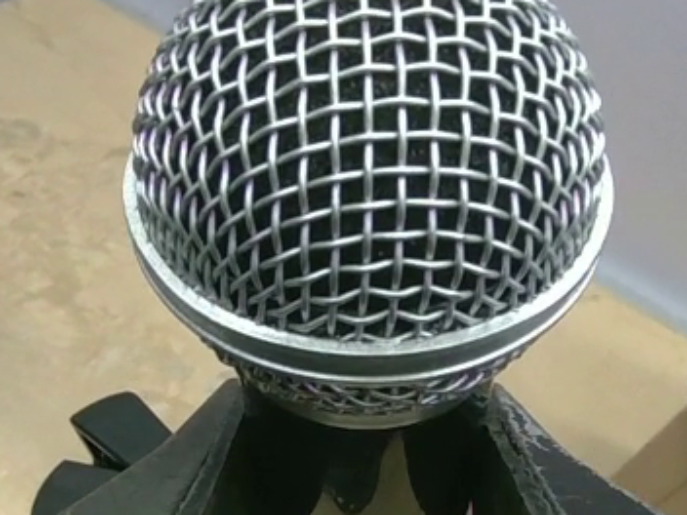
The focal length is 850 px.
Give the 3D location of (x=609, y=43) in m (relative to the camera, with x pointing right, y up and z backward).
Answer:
(0.202, 0.161, -0.640)

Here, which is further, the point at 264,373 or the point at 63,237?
the point at 63,237

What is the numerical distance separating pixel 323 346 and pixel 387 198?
0.64 inches

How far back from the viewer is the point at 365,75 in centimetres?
8.4

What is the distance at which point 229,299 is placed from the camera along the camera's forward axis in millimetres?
89

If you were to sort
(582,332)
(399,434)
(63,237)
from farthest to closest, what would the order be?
(582,332)
(63,237)
(399,434)

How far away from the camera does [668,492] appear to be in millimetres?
482

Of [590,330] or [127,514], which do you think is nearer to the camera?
[127,514]

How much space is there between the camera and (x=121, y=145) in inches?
26.68

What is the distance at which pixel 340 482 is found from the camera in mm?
95

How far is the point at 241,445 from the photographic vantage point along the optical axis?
11.3 cm

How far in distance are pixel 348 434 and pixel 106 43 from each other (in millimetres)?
698

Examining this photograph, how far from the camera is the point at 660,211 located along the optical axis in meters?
0.71

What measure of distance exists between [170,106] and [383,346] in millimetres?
34

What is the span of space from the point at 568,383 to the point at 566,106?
1.990 feet

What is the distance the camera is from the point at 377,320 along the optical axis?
3.37 inches

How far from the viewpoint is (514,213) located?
8.5 centimetres

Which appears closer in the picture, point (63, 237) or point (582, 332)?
point (63, 237)

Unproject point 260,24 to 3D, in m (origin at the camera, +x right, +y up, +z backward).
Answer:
(-0.008, 0.024, -0.088)

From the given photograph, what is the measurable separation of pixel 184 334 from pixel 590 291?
361mm

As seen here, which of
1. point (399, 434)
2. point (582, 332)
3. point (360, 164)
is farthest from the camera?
point (582, 332)

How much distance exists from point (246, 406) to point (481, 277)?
46 millimetres

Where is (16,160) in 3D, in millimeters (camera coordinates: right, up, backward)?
(-240, 70, -637)
